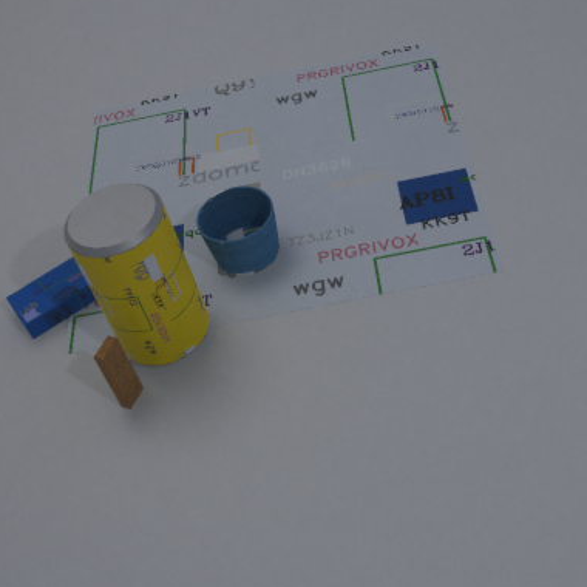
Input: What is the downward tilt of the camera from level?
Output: 48°
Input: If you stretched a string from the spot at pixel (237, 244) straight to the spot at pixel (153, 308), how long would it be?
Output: 8.8 cm
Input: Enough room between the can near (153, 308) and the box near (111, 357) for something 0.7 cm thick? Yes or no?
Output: yes
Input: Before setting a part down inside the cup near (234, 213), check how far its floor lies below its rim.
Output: 3.8 cm
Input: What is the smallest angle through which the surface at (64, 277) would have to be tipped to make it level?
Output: 0°
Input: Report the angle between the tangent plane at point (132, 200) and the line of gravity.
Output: 90°
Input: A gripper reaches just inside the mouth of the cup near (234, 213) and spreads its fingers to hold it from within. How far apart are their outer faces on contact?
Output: 5.5 cm
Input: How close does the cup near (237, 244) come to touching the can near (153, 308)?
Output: 2.8 cm
